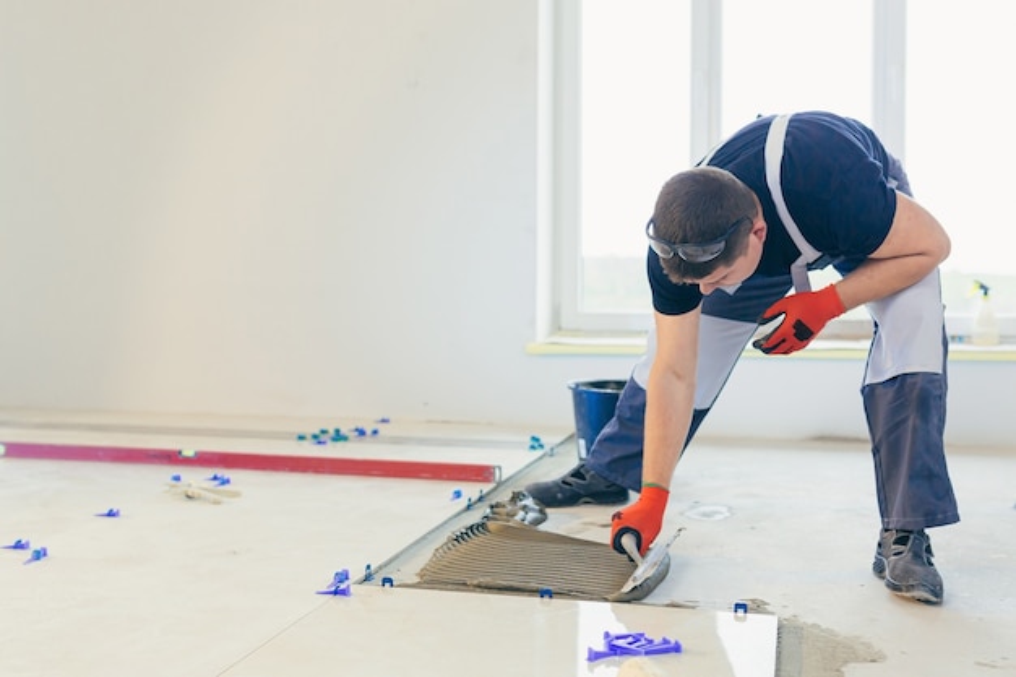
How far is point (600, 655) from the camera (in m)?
1.761
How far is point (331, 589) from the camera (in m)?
2.094
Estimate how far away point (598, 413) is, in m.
3.250
